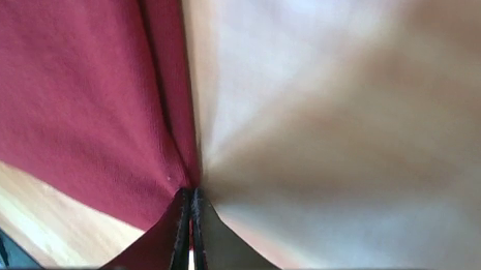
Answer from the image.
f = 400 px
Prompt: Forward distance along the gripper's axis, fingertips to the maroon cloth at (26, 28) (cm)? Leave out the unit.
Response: 5.3

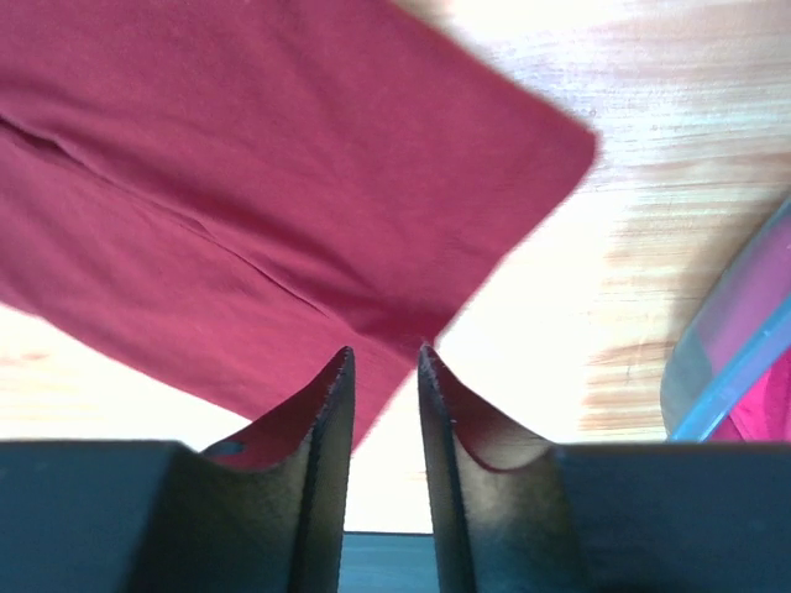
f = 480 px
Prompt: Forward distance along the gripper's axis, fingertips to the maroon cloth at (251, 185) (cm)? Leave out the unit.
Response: 9.5

